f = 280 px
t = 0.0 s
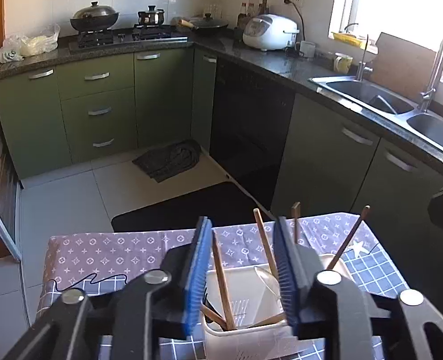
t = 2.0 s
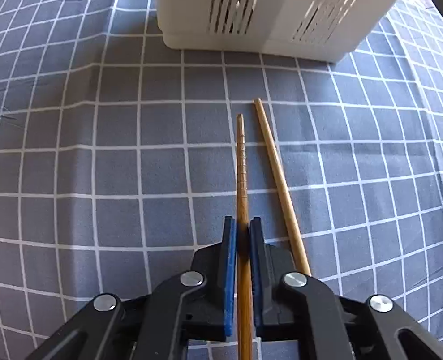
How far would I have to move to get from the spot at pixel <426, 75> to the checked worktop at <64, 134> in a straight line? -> ~30.4cm
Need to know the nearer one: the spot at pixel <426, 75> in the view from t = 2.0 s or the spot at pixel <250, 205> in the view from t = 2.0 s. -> the spot at pixel <250, 205> in the view from t = 2.0 s
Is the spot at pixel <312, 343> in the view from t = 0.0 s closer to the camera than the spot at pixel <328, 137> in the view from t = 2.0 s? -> no
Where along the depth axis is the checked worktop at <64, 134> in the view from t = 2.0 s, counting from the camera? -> ~14.3cm
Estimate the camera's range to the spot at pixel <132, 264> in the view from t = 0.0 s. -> ~41.2cm
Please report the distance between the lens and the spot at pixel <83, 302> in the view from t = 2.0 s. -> ~12.3cm
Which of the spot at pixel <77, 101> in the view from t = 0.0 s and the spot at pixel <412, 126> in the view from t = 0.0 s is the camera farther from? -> the spot at pixel <77, 101> in the view from t = 0.0 s
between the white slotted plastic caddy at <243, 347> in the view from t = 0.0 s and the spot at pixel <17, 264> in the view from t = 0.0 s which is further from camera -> the spot at pixel <17, 264> in the view from t = 0.0 s
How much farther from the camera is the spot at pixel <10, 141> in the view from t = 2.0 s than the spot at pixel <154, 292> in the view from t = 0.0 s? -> 6.2cm
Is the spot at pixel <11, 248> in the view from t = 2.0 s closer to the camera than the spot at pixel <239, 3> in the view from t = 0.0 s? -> yes
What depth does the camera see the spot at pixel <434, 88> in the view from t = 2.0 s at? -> ~19.6cm
